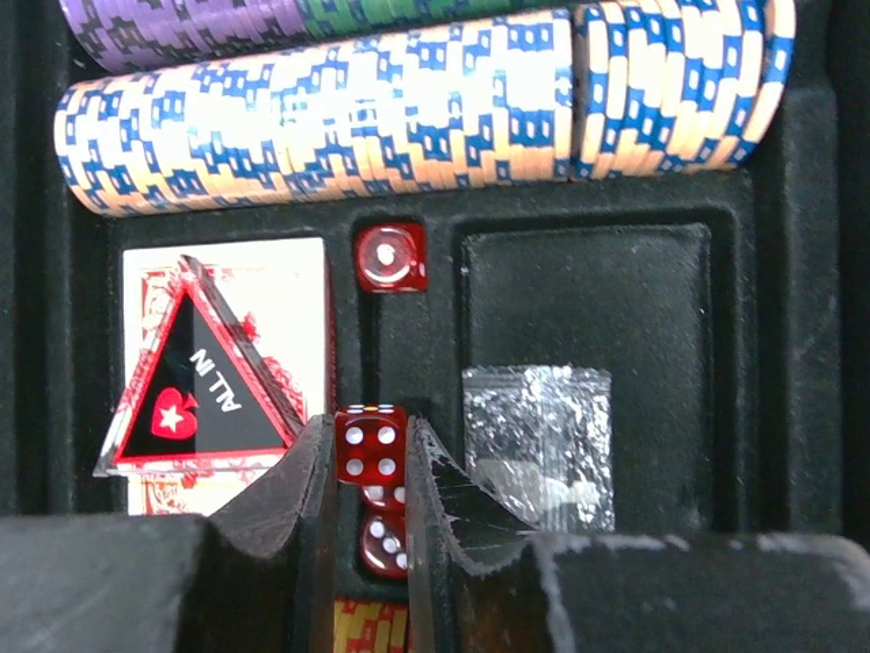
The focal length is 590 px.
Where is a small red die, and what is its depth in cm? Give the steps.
Location: (385, 529)
Opposite edges: (383, 514), (383, 576)
Span in pixels = 576 − 514 = 62 px
Real span ≈ 1.7 cm
Distance = focal length × real span ÷ span in pixels = 590 × 1.7 ÷ 62 = 16.2 cm
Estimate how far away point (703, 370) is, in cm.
15.4
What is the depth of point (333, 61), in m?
0.141
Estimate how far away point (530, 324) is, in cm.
16.5
